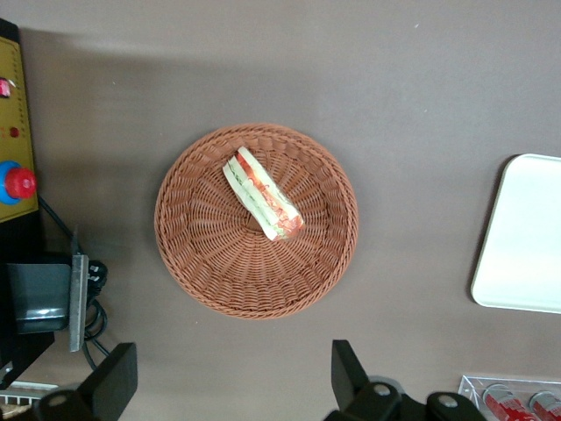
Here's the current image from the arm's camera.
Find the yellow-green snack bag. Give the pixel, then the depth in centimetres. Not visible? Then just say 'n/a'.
n/a
How far off is the surface at 157,37 from the surface at 447,78? Report lengths in centimetres.
Best guess: 43.2 cm.
how far away is the sandwich from the camera in this shot
Report lengths in centimetres. Not visible? Then just say 'n/a'.
44.2 cm.
Estimate depth: the surface at 343,116. Report lengths in centimetres.
51.7 cm, roughly.
